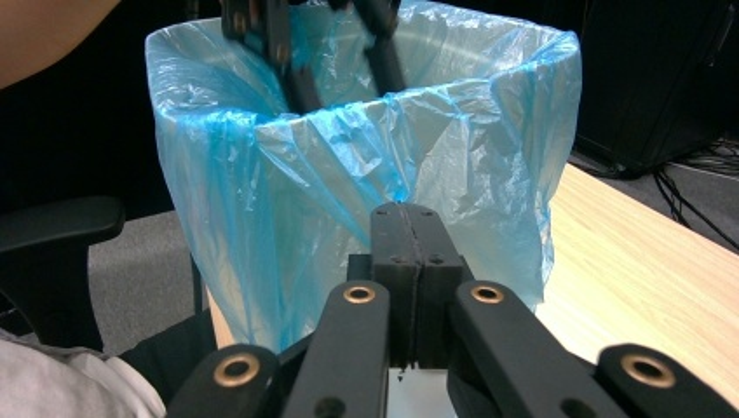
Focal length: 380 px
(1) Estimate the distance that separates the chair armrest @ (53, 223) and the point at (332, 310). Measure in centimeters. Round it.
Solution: About 52 centimeters.
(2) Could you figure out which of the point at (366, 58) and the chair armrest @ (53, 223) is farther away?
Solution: The chair armrest @ (53, 223) is the farther one.
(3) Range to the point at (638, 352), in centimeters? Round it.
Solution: It's 6 centimeters away.
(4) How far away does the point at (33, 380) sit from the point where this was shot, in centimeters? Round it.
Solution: 30 centimeters or so.
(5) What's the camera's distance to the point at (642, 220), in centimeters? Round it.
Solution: Its depth is about 52 centimeters.
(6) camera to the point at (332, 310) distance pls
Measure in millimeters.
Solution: It's roughly 67 millimeters from the lens.
